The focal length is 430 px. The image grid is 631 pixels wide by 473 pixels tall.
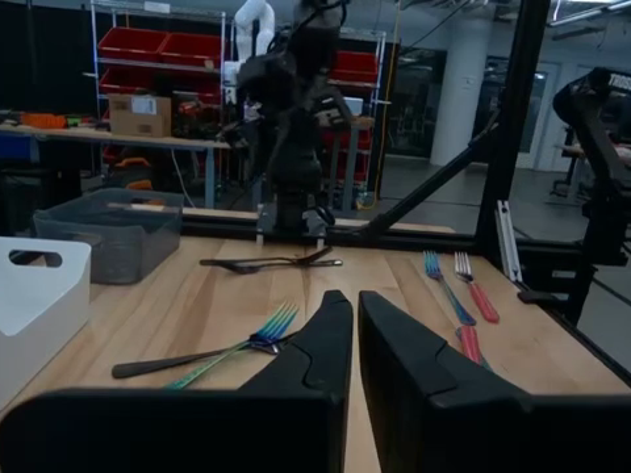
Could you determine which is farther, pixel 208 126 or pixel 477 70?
pixel 477 70

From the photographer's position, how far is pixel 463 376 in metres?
0.064

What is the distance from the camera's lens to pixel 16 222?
104.34 inches

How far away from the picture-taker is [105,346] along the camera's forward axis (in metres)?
0.422

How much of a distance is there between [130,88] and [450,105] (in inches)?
136.24

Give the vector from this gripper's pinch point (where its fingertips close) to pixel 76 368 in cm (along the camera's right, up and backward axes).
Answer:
(-22.8, -10.0, -27.6)

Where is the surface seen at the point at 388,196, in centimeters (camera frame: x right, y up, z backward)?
(69.3, 37.9, -403.5)

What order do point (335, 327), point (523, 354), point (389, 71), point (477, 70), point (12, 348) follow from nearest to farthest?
point (335, 327) → point (12, 348) → point (523, 354) → point (389, 71) → point (477, 70)

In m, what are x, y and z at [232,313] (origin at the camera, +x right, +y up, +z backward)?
(-0.099, -0.091, -0.506)

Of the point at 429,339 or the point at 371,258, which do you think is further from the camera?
the point at 371,258

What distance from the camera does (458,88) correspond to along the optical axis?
4959mm

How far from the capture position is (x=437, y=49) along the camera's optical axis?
4879 millimetres

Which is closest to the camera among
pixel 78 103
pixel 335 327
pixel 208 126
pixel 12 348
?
pixel 335 327

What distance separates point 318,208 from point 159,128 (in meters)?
2.245

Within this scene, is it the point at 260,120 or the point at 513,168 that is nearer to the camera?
the point at 260,120

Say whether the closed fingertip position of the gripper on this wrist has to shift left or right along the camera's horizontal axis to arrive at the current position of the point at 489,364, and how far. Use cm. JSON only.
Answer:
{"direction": "right", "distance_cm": 17.2}

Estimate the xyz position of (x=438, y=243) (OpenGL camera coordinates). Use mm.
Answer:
(224, -13, -770)

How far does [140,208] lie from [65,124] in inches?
103.92

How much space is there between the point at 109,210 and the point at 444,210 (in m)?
3.169

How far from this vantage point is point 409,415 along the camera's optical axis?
68 mm

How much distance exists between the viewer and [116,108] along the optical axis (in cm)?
265.3

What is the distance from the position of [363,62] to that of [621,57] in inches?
127.49

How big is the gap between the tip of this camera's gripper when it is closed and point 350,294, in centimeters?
47.4

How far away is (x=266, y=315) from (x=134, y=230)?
0.668 feet

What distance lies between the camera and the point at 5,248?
46.4cm

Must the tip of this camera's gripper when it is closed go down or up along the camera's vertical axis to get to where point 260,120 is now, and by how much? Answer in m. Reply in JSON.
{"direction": "up", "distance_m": 0.170}

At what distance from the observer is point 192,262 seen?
2.123 feet
